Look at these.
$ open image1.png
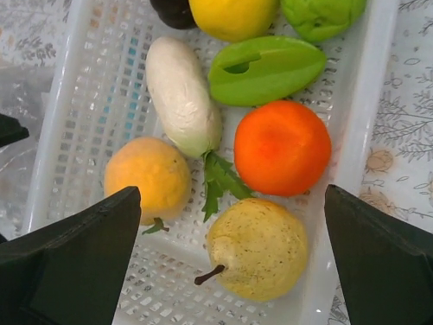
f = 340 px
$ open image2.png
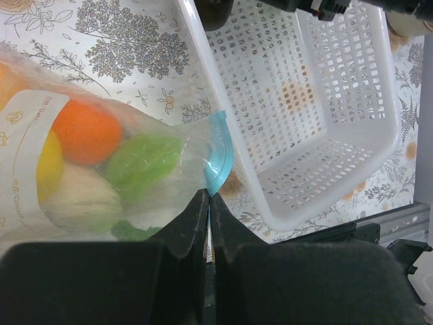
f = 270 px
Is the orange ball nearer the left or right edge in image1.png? right
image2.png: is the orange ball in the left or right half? left
